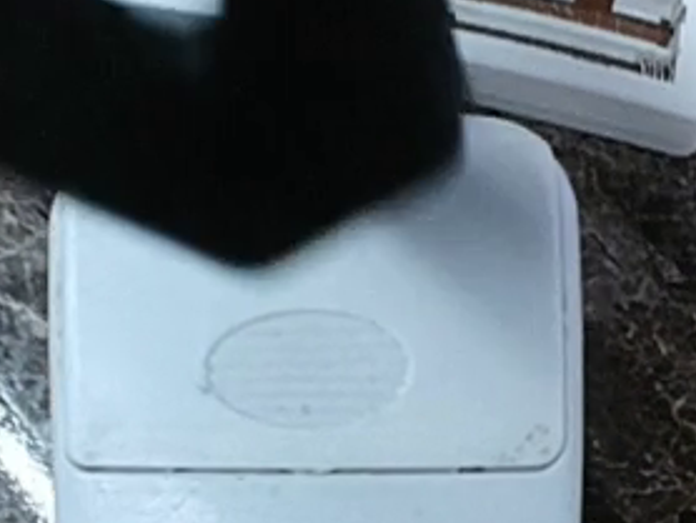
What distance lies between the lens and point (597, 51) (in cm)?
16.3

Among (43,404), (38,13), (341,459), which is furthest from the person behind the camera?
(43,404)

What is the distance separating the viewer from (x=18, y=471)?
15.9 cm

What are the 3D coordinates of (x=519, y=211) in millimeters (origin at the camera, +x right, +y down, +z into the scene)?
(17, -5, 82)

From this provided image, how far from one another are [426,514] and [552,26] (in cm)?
11.5

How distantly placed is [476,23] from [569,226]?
9.4 centimetres

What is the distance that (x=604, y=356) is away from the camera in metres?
0.158

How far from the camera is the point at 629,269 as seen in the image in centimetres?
16.2

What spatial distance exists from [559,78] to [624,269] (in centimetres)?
3.9

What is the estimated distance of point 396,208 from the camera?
82mm

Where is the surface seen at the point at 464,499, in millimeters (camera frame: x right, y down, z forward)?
(11, 22, 78)

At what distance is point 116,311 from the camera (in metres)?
0.081

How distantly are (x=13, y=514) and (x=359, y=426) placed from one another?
4.27 inches

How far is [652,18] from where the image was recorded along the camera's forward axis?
164 mm

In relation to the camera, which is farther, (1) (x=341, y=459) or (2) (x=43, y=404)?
(2) (x=43, y=404)

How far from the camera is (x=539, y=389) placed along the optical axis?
0.080 m

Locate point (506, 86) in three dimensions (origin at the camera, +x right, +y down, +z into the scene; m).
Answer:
(0.030, -0.033, 0.158)

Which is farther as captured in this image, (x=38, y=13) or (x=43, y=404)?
(x=43, y=404)

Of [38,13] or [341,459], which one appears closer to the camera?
[38,13]

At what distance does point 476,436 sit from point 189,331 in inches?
1.14

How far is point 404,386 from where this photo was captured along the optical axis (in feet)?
0.261

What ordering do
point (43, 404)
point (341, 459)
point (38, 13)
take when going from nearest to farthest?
point (38, 13), point (341, 459), point (43, 404)
